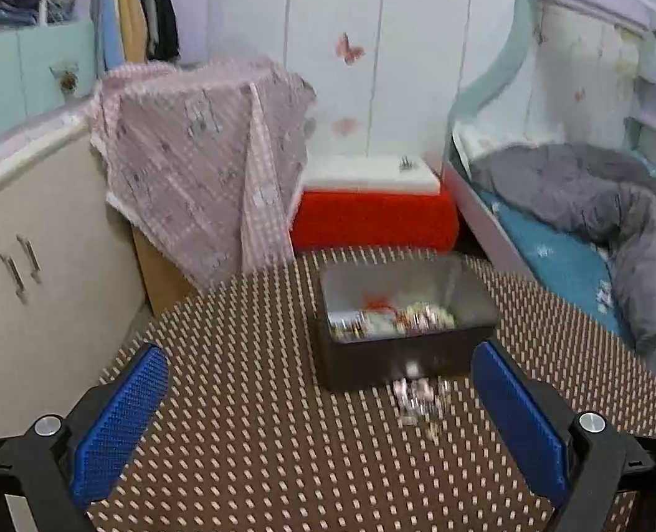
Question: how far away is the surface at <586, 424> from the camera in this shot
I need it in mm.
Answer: 66 millimeters

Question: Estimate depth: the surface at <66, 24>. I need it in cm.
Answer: 70.9 centimeters

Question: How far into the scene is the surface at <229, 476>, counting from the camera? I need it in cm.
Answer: 23.6 centimeters

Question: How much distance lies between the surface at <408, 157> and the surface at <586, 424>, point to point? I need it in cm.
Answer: 176.3 centimeters

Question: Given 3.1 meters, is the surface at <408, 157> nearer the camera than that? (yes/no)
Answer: yes

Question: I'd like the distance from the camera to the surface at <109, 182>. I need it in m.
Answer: 0.941 meters

